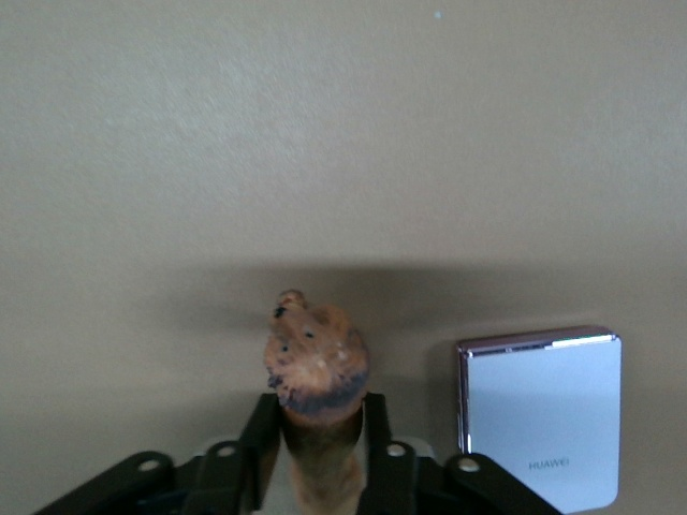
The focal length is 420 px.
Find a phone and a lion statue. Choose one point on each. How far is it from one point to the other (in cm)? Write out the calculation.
Phone: at (542, 414), depth ≈ 18.9 cm
Lion statue: at (318, 359), depth ≈ 12.6 cm
Gap in the image plane ≈ 10.6 cm
Depth gap = 18.9 - 12.6 = 6.3 cm
Distance = √(gap in the image plane² + depth gap²) = √(10.6² + 6.3²) = 12.3 cm
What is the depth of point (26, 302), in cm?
18.0
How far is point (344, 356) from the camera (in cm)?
13.0
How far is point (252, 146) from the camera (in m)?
0.178
